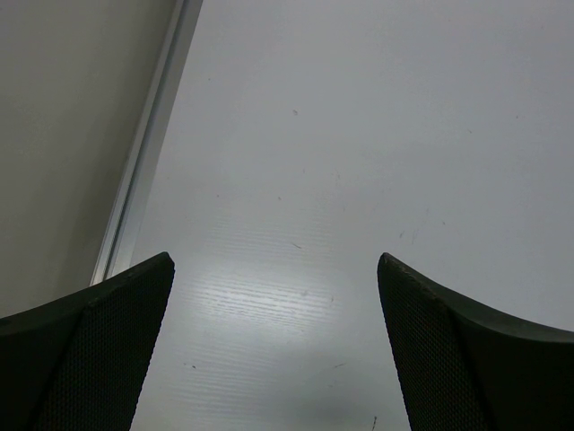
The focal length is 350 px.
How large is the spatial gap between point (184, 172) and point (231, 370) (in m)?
0.221

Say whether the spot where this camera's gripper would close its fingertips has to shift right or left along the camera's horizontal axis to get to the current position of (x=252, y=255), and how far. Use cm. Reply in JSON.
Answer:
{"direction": "left", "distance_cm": 3.1}

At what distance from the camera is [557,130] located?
421 millimetres

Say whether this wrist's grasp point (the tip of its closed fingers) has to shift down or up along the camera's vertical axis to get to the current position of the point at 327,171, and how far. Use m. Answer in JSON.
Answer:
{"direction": "up", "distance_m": 0.072}

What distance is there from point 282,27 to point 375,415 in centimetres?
47.7

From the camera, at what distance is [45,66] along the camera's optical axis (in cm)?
35.0

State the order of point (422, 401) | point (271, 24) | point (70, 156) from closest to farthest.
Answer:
point (422, 401) → point (70, 156) → point (271, 24)

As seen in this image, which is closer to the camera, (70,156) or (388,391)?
(388,391)

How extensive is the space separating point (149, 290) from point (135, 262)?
0.906 ft

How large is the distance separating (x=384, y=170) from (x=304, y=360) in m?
0.225

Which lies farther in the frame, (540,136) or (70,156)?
(540,136)

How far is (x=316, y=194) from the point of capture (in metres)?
0.397

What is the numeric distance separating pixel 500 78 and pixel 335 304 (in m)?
0.359

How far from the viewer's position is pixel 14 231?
1.064 feet

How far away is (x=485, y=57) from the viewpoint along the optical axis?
45.8 centimetres

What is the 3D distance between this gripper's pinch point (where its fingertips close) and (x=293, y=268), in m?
0.224

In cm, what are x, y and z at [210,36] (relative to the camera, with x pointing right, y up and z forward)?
(-10.4, 24.7, 47.4)

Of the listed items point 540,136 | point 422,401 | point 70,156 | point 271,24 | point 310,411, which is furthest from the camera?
point 271,24

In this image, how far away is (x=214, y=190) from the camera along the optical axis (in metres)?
0.400

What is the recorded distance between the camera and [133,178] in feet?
1.383

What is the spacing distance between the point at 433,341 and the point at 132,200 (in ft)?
1.284

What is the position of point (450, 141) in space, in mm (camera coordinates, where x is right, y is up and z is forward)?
(195, 92, 418)

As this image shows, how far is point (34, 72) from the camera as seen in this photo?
0.341m

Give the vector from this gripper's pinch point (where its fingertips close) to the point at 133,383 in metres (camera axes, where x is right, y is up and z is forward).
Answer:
(-0.043, -0.035, -0.039)

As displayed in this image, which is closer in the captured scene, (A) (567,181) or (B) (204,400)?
(B) (204,400)

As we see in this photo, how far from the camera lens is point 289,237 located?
38.2cm

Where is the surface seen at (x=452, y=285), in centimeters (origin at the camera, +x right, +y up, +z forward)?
(17.1, -6.9, 36.3)
